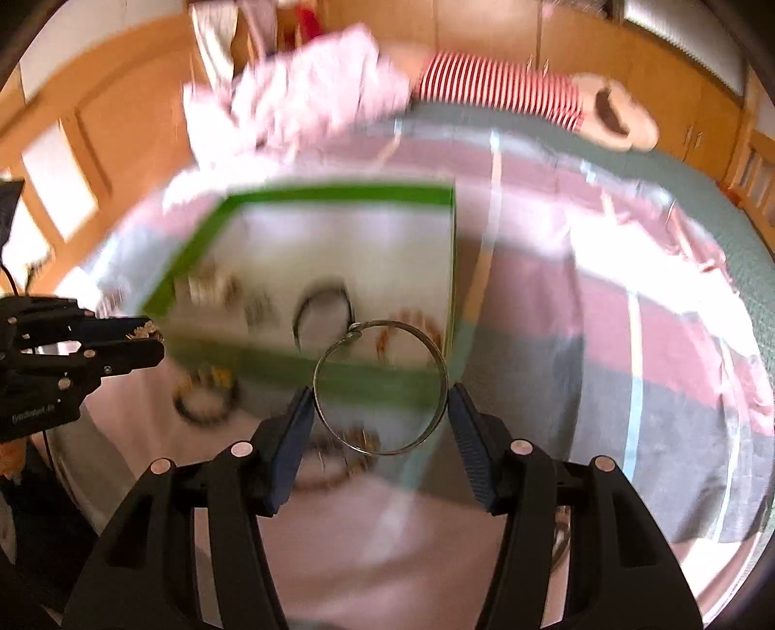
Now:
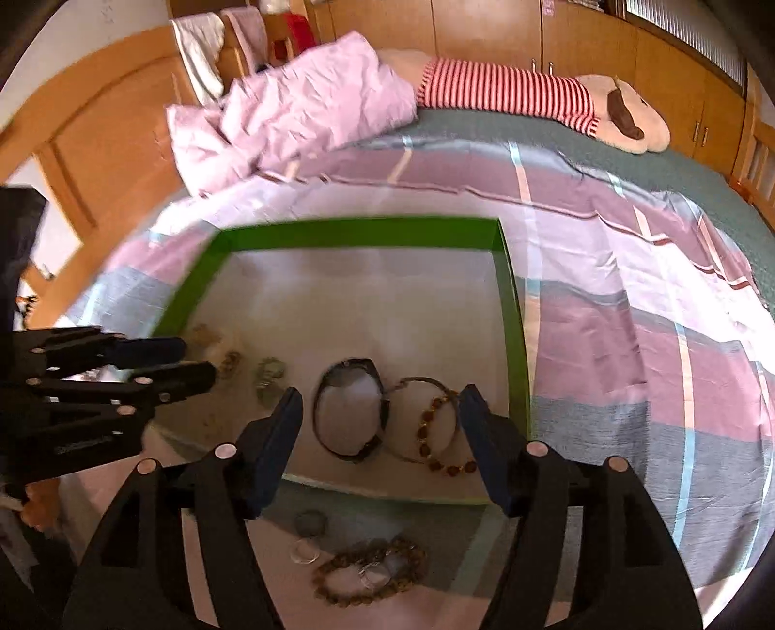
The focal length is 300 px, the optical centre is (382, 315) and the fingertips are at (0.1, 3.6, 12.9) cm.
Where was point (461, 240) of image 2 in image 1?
[428, 204]
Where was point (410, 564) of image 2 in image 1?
[363, 455]
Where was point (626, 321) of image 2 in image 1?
[571, 276]
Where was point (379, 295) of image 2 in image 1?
[358, 247]
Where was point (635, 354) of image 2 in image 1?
[577, 303]
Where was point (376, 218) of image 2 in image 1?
[362, 187]
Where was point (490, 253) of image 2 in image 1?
[449, 215]
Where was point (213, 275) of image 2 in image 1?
[218, 232]
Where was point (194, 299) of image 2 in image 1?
[200, 251]
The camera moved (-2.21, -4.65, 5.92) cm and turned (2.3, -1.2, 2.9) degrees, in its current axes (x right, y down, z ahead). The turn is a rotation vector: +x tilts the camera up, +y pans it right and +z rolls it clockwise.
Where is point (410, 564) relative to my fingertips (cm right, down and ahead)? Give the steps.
In image 1: (363, 455)
Lens distortion: too large to triangulate
Depth ≈ 14.1 cm
Right of the camera ≈ 1.7 cm
Down from the camera ≈ 15.9 cm
From the fingertips = (right, down, depth) − fingertips = (1.7, 15.9, 14.1) − (0.1, 3.6, 12.9) = (1.6, 12.3, 1.2) cm
Between the fingers? no
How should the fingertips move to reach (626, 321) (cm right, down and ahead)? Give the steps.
In image 1: (571, 276)
Lens distortion: too large to triangulate
Depth ≈ 20.8 cm
Right of the camera ≈ 22.4 cm
Down from the camera ≈ 0.5 cm
From the fingertips = (right, down, depth) − fingertips = (22.4, 0.5, 20.8) − (0.1, 3.6, 12.9) = (22.3, -3.1, 7.9) cm
Between the fingers? no
